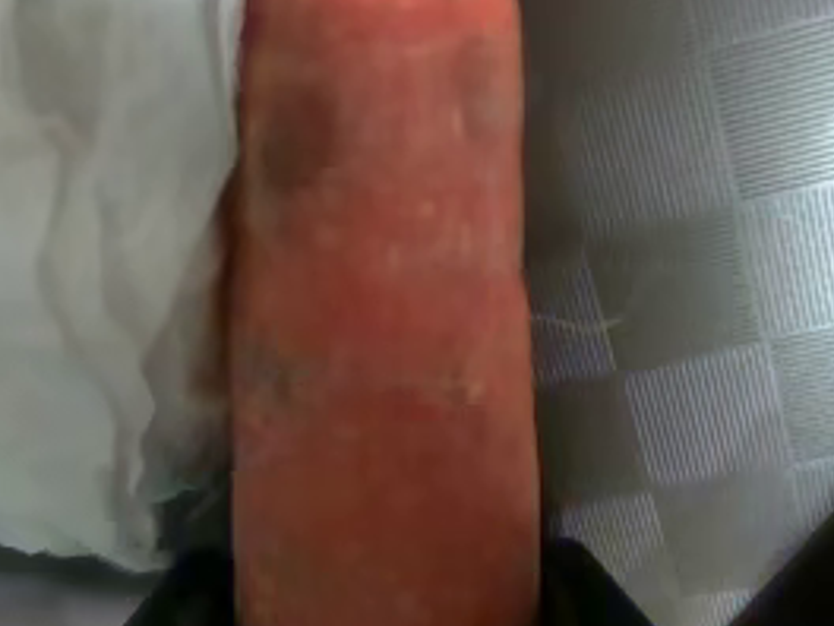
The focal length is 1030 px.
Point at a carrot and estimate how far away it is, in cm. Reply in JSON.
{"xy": [383, 374], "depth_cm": 7.3}
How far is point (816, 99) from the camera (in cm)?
7.7
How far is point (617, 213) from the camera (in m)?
0.083
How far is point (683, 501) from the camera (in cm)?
9.2
